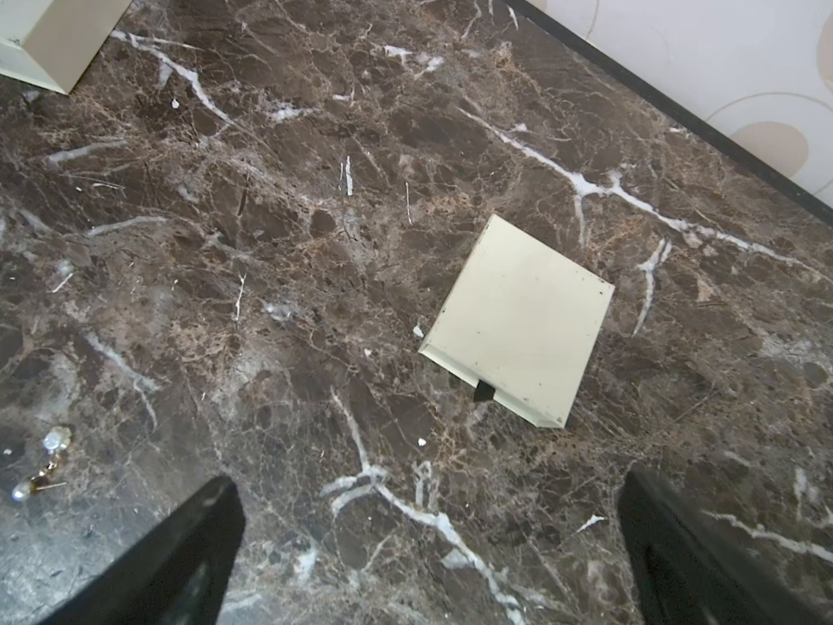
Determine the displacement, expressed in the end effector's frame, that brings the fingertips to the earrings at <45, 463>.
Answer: left by 19.0 cm, then down by 7.9 cm, then forward by 7.0 cm
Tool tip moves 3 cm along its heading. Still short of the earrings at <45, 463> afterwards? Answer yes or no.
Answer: yes
